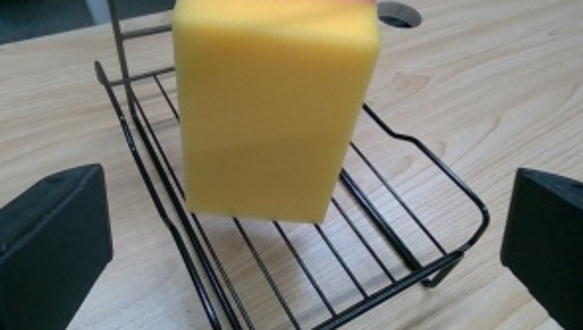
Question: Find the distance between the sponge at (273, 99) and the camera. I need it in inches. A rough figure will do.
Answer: 6 inches

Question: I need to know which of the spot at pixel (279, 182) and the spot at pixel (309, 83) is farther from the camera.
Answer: The spot at pixel (279, 182)

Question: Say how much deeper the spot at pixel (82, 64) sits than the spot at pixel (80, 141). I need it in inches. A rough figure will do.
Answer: 2 inches

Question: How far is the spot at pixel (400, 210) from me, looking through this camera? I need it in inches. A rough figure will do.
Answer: 11 inches

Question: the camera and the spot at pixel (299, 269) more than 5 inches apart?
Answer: Yes

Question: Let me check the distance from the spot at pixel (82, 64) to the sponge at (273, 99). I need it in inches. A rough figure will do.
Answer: 9 inches

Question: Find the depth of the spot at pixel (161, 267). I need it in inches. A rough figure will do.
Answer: 9 inches

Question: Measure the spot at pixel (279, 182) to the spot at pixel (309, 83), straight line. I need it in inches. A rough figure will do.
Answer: 2 inches

